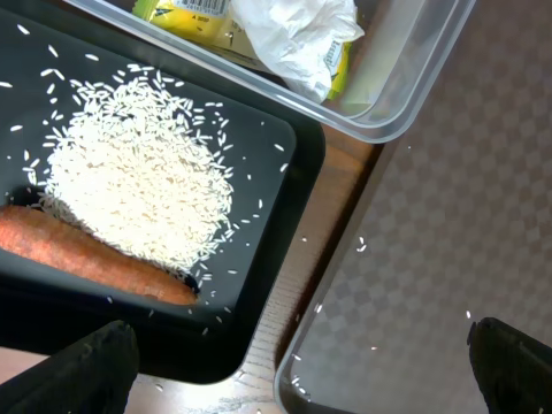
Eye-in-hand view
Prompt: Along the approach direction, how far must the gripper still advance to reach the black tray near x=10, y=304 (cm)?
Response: 11.5

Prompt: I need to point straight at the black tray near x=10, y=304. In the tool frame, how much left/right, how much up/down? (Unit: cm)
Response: left: 18.6 / down: 8.8

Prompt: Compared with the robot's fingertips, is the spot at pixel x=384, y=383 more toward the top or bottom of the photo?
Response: bottom

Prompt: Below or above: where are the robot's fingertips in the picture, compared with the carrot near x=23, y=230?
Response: below

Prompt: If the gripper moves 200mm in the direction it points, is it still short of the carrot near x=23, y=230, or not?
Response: no

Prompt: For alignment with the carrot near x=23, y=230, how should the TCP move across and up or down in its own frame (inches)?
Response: left: 6.1 / down: 1.2

